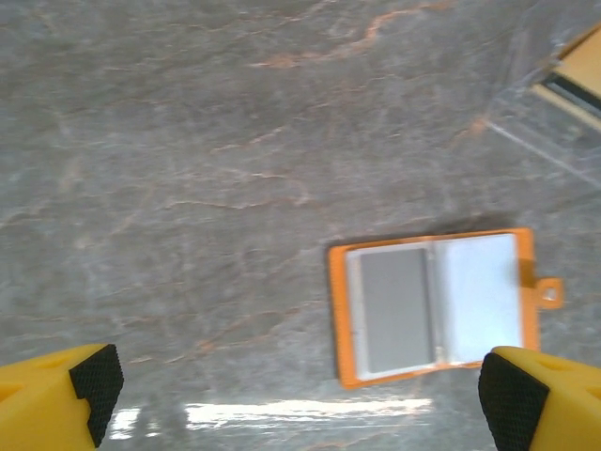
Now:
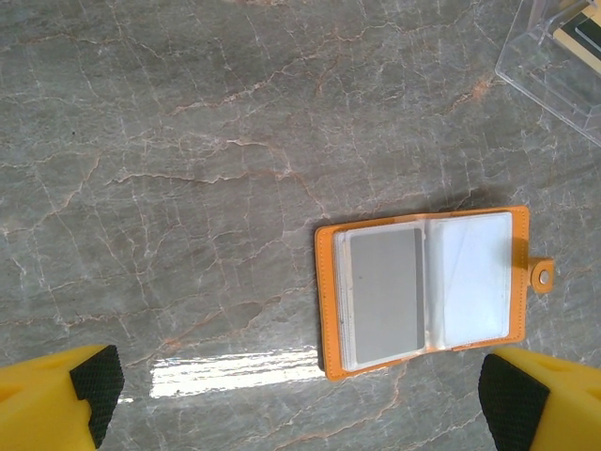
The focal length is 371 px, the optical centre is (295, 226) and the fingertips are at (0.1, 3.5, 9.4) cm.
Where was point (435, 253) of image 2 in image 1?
[441, 271]
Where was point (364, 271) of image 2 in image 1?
[374, 286]
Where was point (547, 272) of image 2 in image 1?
[554, 289]
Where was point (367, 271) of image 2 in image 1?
[376, 286]
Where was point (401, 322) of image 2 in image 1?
[411, 336]
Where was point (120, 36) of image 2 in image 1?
[172, 97]
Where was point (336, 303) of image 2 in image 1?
[349, 316]
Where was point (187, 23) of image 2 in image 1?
[222, 84]
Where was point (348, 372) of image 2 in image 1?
[362, 381]
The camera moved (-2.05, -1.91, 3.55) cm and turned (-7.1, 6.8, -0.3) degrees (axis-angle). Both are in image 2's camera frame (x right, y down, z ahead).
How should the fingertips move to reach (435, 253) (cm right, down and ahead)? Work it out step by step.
In image 1: (441, 271)
Lens distortion: small
Corrected for the turn = (441, 271) rotated by (7.1, -6.8, 0.3) degrees = (391, 225)
Disparity in x = 391 − 435 = -44 px
Pixels from centre = 391 − 295 = 96 px
Depth = (focal length × move right − pixels from centre × move ahead) / disparity = (371 × (-2.05) − 96 × 3.55) / (-44) = (-760.55 − 340.8) / (-44) = -1101.35 / (-44) = 25.0 cm
Right of the camera = (x − centre x) × depth / focal length = (435 − 295) × 25.0 / 371 = 9.4 cm
Down from the camera = (y − centre y) × depth / focal length = (253 − 226) × 25.0 / 371 = 1.8 cm
Offset = (right, down, depth) − fingertips = (9.4, 1.8, 25.0) − (0.1, 3.5, 9.4) = (9.3, -1.7, 15.6) cm
Between the fingers? no
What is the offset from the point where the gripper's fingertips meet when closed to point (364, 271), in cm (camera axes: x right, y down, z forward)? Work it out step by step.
In image 1: (374, 286)
Lens distortion: small
Corrected for the turn = (374, 286) rotated by (7.1, -6.8, 0.3) degrees = (328, 239)
Disparity in x = 328 − 364 = -36 px
Pixels from centre = 328 − 295 = 33 px
Depth = (focal length × move right − pixels from centre × move ahead) / disparity = (371 × (-2.05) − 33 × 3.55) / (-36) = (-760.55 − 117.15) / (-36) = -877.7 / (-36) = 24.4 cm
Right of the camera = (x − centre x) × depth / focal length = (364 − 295) × 24.4 / 371 = 4.5 cm
Down from the camera = (y − centre y) × depth / focal length = (271 − 226) × 24.4 / 371 = 3.0 cm
Offset = (right, down, depth) − fingertips = (4.5, 3.0, 24.4) − (0.1, 3.5, 9.4) = (4.4, -0.5, 15.0) cm
Between the fingers? no
